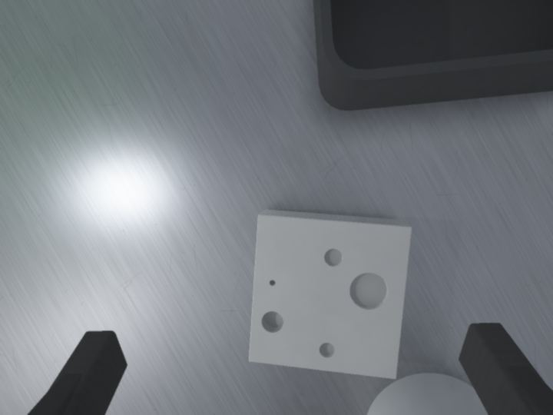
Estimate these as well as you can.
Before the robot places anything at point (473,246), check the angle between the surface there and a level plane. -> about 0°
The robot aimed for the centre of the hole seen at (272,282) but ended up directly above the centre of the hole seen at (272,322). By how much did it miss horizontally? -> about 3 cm
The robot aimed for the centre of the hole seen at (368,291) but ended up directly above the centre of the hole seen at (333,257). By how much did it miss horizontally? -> about 4 cm
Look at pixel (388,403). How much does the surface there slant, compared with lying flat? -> about 90°
